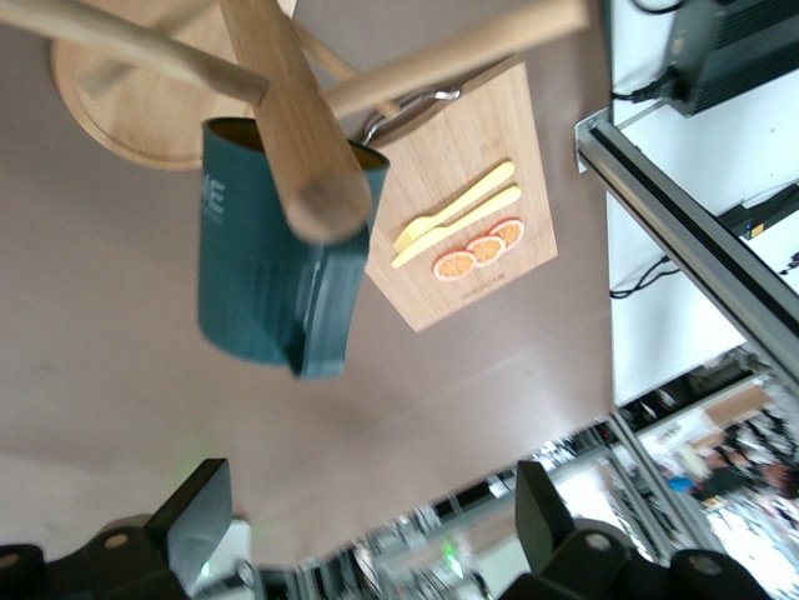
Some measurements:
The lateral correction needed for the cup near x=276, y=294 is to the left.
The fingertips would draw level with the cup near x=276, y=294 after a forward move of 3.3cm.
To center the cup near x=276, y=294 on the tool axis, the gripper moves 4.0cm to the left and 6.4cm up.
